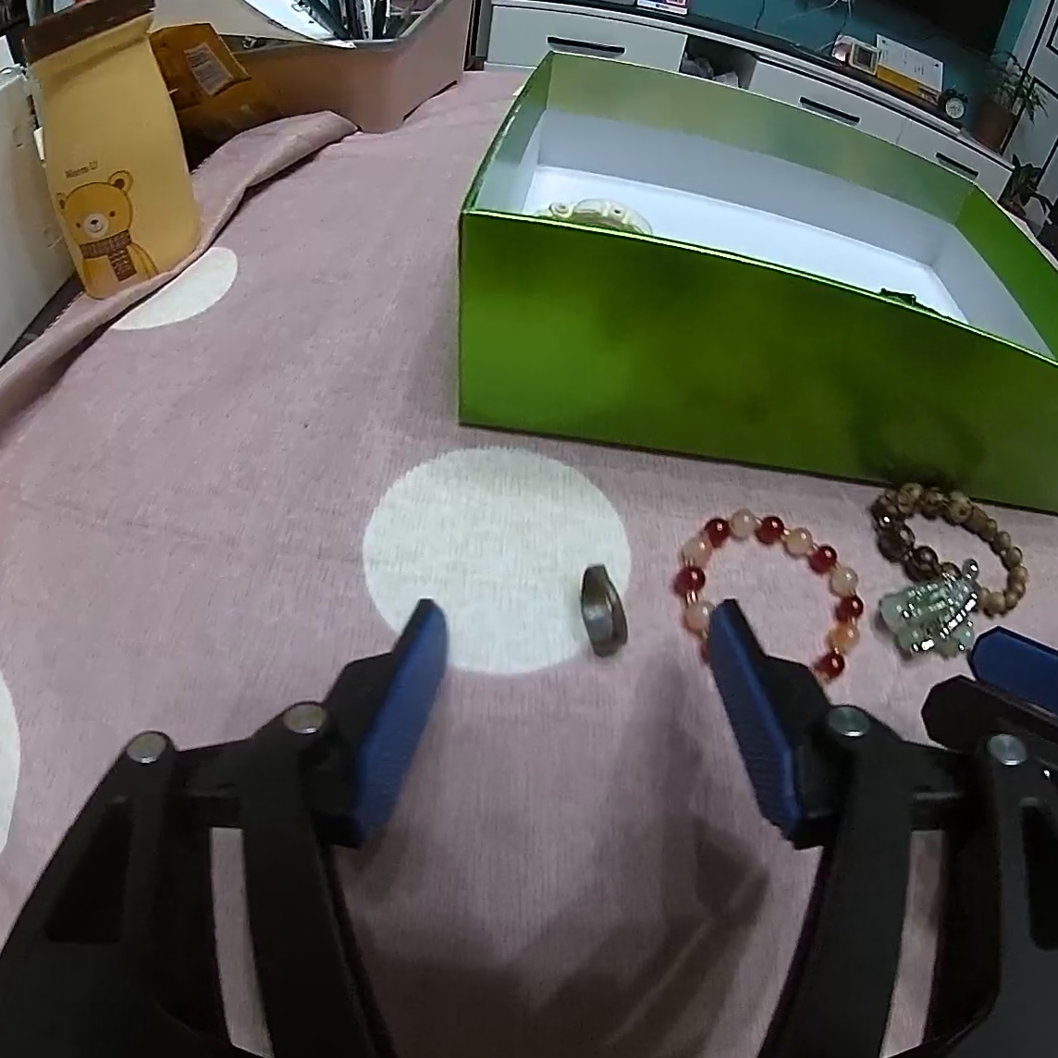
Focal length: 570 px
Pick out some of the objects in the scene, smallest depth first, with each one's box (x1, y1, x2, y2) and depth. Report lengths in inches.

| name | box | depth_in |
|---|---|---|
| metal ring | [581, 565, 628, 658] | 5.3 |
| red beaded bracelet | [673, 509, 865, 683] | 6.2 |
| brown wooden bead bracelet | [871, 483, 1028, 617] | 6.7 |

